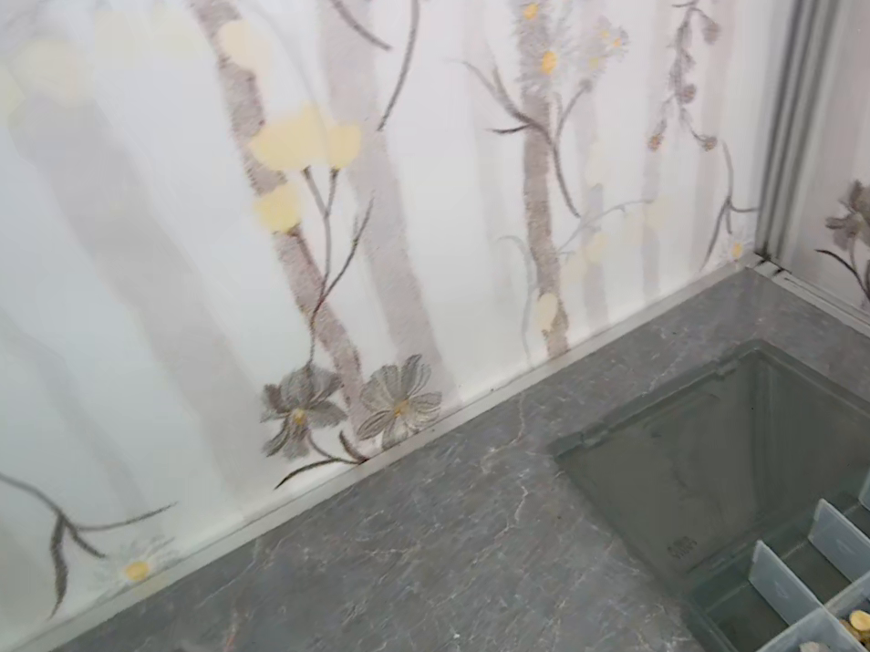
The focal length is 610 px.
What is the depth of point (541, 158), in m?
0.61
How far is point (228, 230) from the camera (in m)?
0.48
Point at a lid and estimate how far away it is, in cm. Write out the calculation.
Position in the image: (719, 458)
Opposite edges: (690, 373), (779, 521)
Apparent span = sqrt((779 - 690)**2 + (521 - 373)**2) = 173 px
Physical span ~ 17.9 cm
Distance = focal length * physical span / apparent span = 610 * 17.9 / 173 = 63.1 cm
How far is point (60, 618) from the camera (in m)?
0.55
